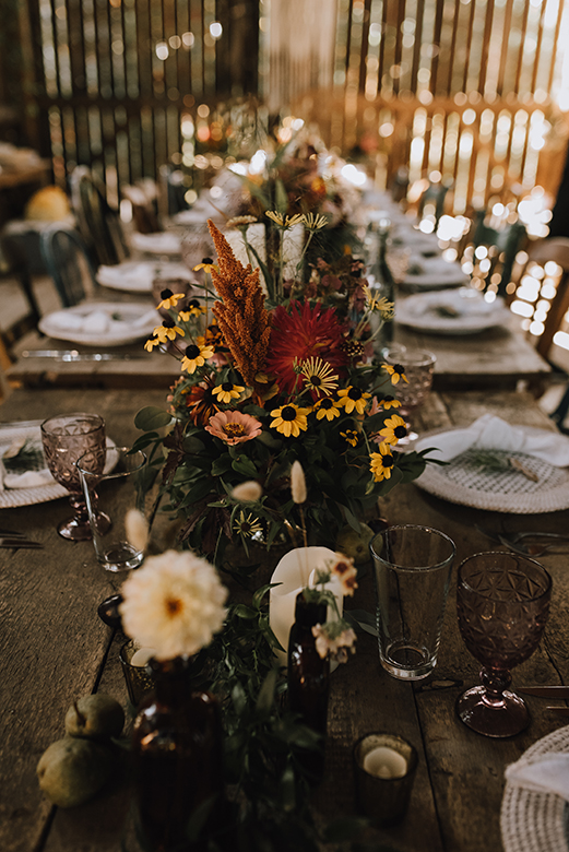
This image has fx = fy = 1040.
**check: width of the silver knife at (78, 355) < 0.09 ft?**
yes

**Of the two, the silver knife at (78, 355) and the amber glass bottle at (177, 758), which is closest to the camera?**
the amber glass bottle

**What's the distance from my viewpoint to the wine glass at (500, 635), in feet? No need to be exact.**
3 ft

